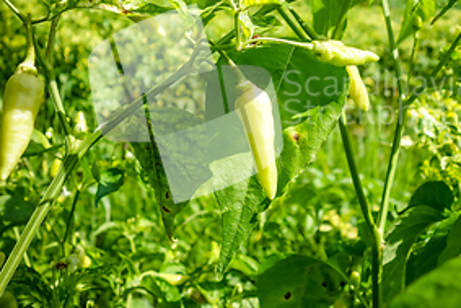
viewer distance to the hanging chili pepper seen at x=259, y=132: 229 mm.
distance pixel x=162, y=167 to the hanging chili pepper seen at x=259, y=132: 62 mm.
the green leaf seen at x=295, y=131 camera depth: 261 mm.
pixel x=282, y=131 z distance from camera: 262 mm.
pixel x=171, y=202 depth: 270 mm.
range to pixel x=290, y=59: 275 mm.
pixel x=162, y=167 observed depth: 273 mm.
